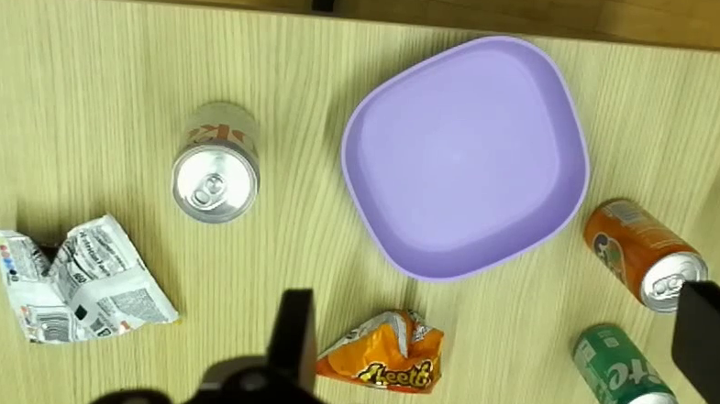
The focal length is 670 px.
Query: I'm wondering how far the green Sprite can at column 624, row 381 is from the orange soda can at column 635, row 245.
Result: 12.7 cm
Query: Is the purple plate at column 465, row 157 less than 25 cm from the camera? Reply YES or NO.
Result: NO
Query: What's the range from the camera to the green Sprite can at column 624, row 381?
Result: 55.7 cm
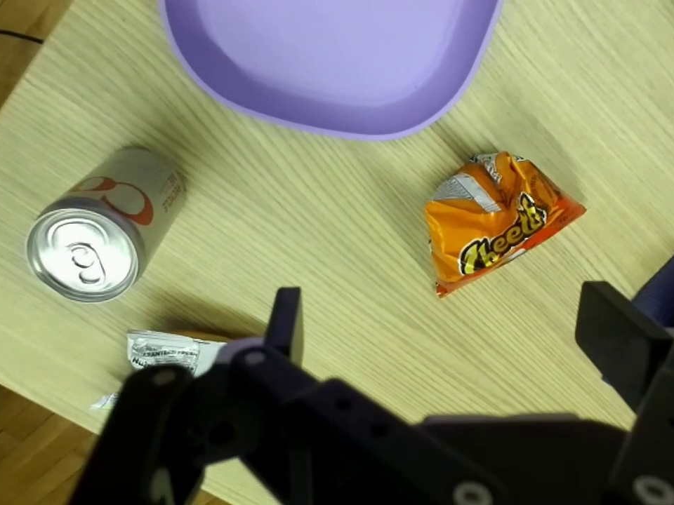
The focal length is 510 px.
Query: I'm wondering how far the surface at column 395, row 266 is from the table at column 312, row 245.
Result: 6.4 cm
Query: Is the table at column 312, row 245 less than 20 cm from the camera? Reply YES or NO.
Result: NO
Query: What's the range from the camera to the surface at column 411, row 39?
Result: 31.4 cm
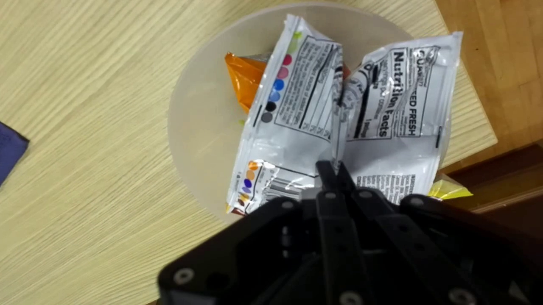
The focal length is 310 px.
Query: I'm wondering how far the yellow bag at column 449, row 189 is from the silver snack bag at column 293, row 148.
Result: 13.1 cm
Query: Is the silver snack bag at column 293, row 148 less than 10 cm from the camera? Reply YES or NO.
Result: NO
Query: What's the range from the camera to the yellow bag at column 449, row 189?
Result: 22.5 cm
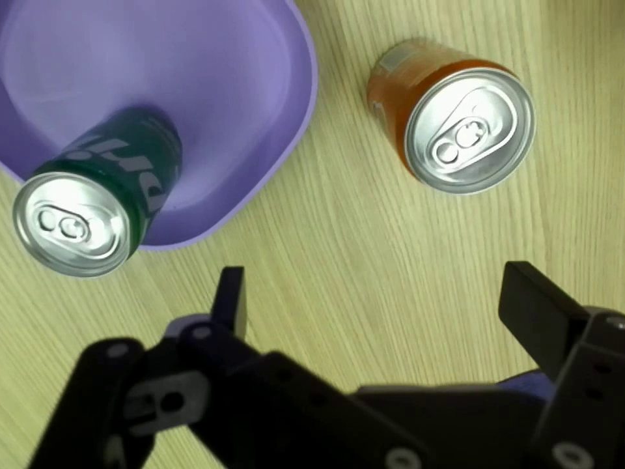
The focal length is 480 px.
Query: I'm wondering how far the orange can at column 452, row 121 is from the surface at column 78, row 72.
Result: 21.8 cm
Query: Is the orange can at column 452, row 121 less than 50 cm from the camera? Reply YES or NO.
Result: YES
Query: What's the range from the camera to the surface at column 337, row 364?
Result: 38.5 cm
